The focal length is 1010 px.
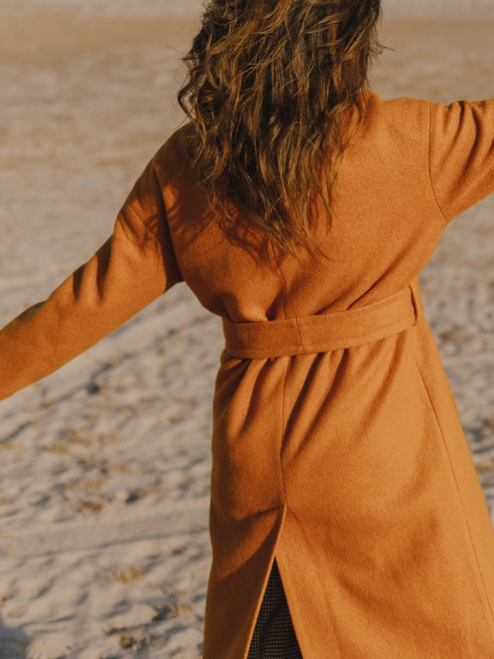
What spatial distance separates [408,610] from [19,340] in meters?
0.94

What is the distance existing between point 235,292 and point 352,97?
407 mm

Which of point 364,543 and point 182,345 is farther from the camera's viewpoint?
point 182,345

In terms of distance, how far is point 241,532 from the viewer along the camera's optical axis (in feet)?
6.40

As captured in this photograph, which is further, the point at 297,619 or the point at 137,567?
the point at 137,567

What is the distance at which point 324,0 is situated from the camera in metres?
1.63

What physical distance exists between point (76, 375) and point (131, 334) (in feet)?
3.12

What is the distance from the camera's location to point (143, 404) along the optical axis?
639 cm

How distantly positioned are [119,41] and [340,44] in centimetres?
2522

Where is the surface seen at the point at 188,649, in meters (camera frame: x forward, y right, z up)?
(3.71, -0.22, -1.19)

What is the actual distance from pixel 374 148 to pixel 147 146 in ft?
49.2

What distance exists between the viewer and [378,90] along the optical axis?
60.5 ft

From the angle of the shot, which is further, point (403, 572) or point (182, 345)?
point (182, 345)

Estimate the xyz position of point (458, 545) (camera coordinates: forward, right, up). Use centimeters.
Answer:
(186, 39, -40)

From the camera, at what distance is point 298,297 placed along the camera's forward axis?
1838 millimetres

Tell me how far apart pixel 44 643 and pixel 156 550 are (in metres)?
0.84

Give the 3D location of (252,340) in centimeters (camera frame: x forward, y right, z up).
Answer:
(191, 1, -2)

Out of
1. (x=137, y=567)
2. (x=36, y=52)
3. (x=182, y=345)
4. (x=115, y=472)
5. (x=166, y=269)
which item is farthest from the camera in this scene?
(x=36, y=52)

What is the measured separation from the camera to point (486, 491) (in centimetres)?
481

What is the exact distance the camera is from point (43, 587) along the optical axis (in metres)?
4.24

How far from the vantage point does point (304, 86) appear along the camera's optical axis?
165 centimetres

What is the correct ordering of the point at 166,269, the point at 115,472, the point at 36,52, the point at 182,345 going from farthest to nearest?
the point at 36,52, the point at 182,345, the point at 115,472, the point at 166,269

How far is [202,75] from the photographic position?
172cm
